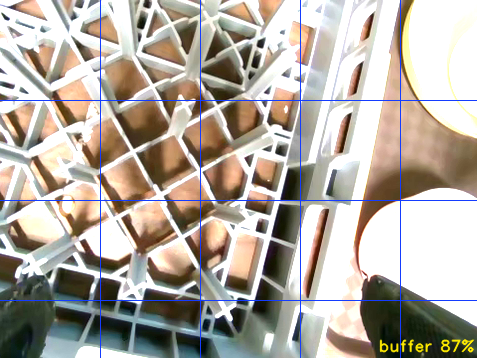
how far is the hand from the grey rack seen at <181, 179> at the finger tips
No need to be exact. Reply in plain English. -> From the fingertips, the distance to the grey rack seen at <181, 179> comes to 17cm.
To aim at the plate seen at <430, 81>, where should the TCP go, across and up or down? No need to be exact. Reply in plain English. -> To aim the arm at the plate seen at <430, 81>, jog it 21cm to the right and 2cm up.
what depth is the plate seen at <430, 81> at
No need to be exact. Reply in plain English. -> The plate seen at <430, 81> appears at a camera distance of 30cm.
